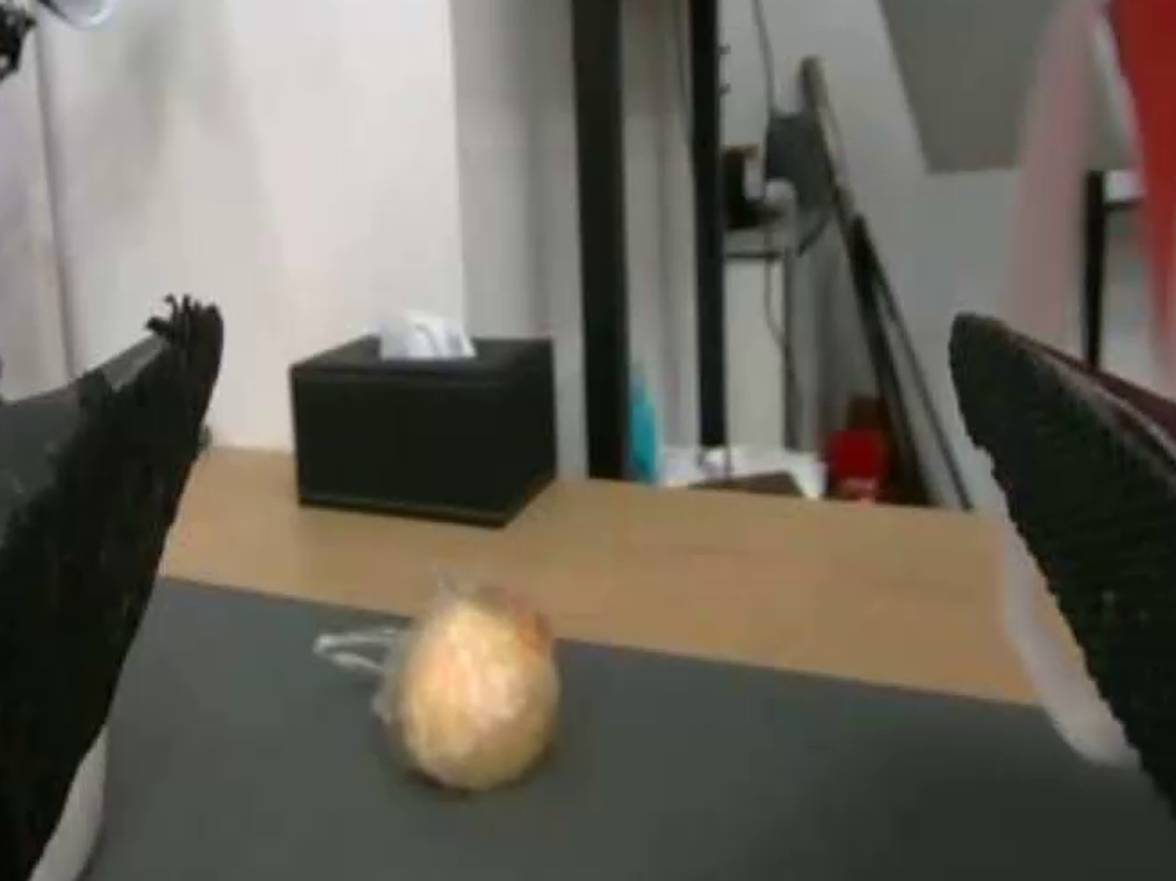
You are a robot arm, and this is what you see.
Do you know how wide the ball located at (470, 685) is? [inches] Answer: 3.4 inches.
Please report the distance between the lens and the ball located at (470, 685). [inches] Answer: 15.8 inches.
